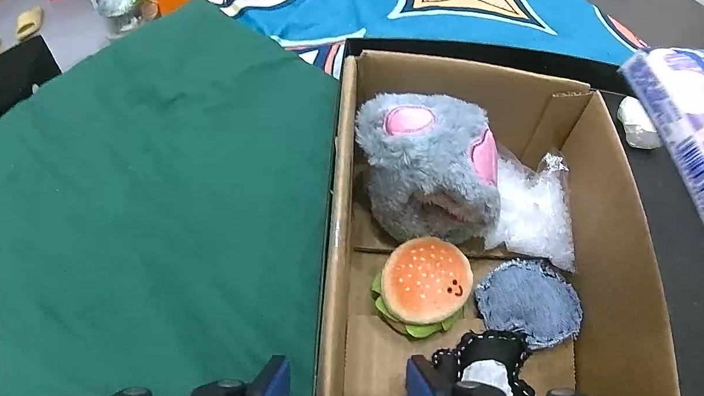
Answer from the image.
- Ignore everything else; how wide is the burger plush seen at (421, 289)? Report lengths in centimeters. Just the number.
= 5
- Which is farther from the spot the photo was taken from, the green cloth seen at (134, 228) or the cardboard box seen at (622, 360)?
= green cloth
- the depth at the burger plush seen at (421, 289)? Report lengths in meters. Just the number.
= 0.23
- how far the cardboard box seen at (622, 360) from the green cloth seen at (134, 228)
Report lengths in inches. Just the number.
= 13
